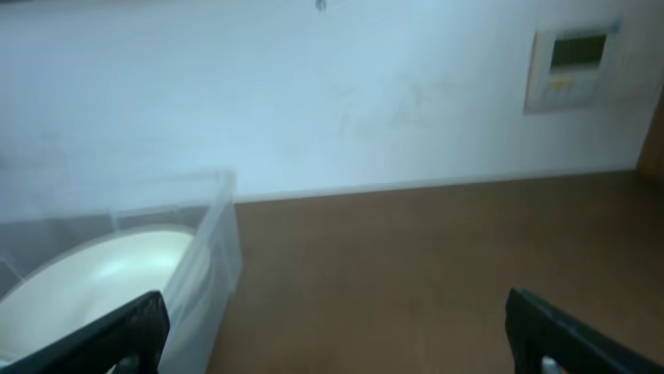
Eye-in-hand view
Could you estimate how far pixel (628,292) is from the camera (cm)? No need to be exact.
~36 cm
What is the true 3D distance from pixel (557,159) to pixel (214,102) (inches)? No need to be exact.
~24 in
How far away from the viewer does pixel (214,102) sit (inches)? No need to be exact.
~22 in
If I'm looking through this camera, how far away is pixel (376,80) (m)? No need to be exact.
~0.54 m
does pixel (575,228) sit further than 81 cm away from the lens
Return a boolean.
False
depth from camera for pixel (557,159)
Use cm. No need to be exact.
~61 cm
